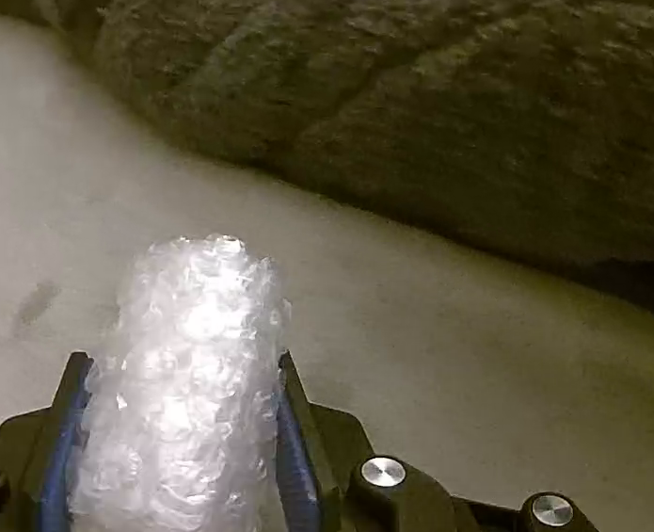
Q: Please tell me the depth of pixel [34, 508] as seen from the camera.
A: I'd say 0.066 meters.
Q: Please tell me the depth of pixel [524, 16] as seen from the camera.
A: I'd say 0.116 meters.
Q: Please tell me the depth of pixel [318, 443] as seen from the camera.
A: I'd say 0.089 meters.
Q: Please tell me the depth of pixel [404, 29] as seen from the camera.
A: I'd say 0.137 meters.
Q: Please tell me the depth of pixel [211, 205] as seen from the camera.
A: I'd say 0.189 meters.
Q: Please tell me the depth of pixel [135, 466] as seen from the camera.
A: I'd say 0.080 meters.
